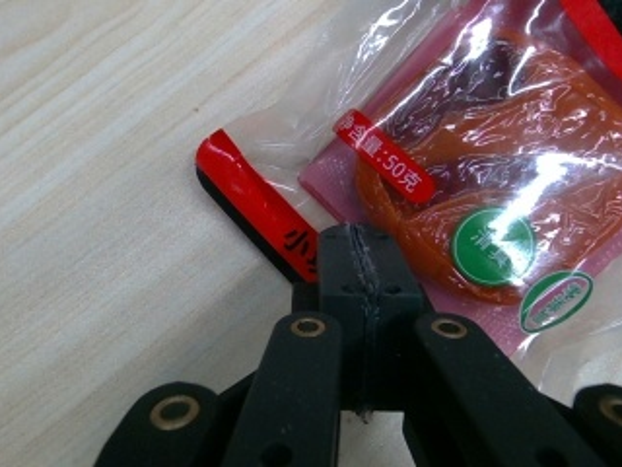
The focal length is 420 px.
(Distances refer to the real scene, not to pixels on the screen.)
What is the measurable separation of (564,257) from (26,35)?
6.44 inches

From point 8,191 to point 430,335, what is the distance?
120mm

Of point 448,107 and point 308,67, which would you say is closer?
point 448,107

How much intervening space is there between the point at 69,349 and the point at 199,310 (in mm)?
35

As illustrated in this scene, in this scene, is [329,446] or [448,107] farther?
[448,107]

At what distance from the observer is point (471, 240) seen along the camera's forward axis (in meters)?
0.090

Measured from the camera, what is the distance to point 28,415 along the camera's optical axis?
4.17 inches

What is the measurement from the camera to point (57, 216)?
0.118 metres

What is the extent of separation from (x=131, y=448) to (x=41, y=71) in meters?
0.124

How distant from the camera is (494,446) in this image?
47 mm

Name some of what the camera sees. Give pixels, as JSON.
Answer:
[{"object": "clear film", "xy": [313, 113]}]

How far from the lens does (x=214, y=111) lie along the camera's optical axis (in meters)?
0.127

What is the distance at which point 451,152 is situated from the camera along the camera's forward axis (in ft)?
0.307

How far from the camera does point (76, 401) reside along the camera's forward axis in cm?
10.7

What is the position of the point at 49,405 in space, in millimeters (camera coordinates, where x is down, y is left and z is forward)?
(44, 66, 107)

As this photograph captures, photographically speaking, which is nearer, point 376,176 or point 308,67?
point 376,176

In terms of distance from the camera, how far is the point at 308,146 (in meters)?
0.126

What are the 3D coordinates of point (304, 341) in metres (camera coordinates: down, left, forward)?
(0.017, 0.001, 0.068)
